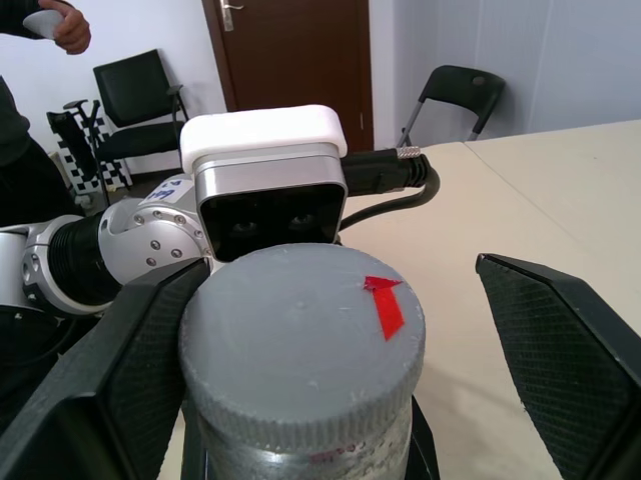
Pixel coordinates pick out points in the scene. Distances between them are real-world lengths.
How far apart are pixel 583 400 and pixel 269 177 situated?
0.272 ft

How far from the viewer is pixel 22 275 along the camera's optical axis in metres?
0.233

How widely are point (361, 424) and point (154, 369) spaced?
1.38 inches

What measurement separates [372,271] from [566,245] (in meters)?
0.405

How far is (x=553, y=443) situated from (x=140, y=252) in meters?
0.201

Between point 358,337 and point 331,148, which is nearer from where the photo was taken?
point 358,337

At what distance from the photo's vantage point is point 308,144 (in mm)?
113

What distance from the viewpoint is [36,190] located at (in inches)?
33.94

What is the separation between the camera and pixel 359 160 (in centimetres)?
12.6

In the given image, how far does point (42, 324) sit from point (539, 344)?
281 mm

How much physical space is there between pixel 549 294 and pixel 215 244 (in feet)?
0.298

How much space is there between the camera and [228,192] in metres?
0.105

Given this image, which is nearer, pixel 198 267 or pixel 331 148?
pixel 198 267

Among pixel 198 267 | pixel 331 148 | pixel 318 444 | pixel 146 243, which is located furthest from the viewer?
pixel 146 243

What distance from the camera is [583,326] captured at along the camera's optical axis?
6.4cm

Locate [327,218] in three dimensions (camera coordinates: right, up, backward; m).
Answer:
(0.004, 0.006, -0.123)

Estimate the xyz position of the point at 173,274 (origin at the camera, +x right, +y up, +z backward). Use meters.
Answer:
(-0.028, -0.007, -0.078)

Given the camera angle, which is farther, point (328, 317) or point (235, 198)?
point (235, 198)

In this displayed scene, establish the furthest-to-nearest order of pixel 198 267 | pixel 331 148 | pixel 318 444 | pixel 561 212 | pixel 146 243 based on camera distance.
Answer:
1. pixel 561 212
2. pixel 146 243
3. pixel 331 148
4. pixel 198 267
5. pixel 318 444

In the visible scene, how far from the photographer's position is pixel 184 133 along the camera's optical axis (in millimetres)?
114

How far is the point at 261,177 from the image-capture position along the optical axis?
10.7 cm

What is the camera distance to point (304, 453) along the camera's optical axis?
63mm

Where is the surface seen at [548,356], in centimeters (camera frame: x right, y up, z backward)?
(4.3, -2.2, -7.2)
